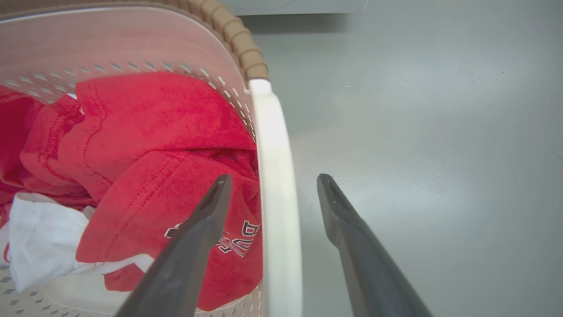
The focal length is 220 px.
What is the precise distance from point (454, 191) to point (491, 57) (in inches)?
6.21

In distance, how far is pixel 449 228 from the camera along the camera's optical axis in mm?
210

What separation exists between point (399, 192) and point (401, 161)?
32 millimetres

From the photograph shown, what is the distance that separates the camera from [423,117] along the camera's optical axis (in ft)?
0.743

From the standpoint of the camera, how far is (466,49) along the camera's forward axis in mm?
231

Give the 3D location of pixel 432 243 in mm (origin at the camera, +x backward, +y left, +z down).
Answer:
(-209, -147, 67)

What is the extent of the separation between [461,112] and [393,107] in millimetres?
71

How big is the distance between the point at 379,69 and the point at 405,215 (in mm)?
157

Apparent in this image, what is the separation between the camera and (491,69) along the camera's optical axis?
0.742 ft

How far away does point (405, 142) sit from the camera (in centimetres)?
22.5

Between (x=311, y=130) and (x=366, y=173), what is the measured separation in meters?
0.074

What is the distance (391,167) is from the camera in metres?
0.223

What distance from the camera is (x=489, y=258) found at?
0.656 feet

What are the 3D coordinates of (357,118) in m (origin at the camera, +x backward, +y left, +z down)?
(-0.233, -0.082, -0.061)

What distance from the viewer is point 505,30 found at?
9.09 inches

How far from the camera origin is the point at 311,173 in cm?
23.0

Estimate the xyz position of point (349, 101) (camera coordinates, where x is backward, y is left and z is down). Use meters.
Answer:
(-0.236, -0.073, -0.080)
